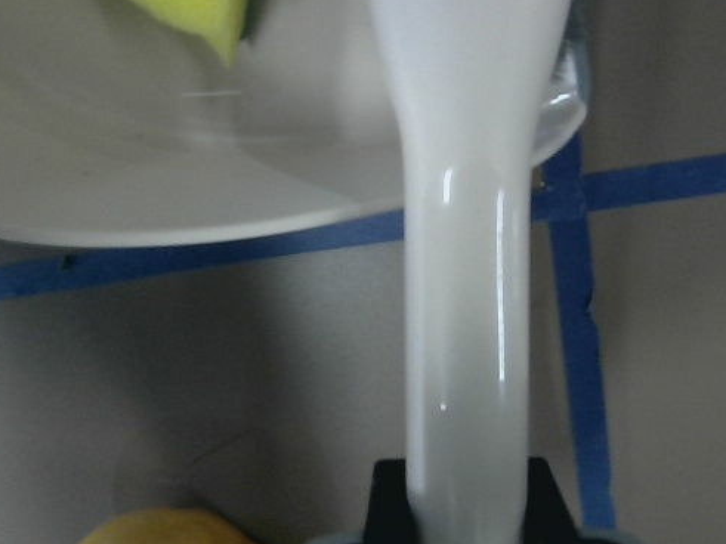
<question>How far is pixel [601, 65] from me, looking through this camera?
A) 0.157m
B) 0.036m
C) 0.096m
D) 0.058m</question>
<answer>A</answer>
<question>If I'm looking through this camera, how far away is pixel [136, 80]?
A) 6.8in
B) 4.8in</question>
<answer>A</answer>
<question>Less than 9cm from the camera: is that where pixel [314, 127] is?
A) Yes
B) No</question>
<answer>B</answer>
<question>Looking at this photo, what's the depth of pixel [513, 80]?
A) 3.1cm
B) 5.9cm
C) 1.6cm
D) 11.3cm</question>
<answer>D</answer>
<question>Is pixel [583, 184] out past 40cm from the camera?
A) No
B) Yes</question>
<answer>A</answer>
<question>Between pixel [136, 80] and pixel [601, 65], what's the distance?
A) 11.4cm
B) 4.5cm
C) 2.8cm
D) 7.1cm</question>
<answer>A</answer>
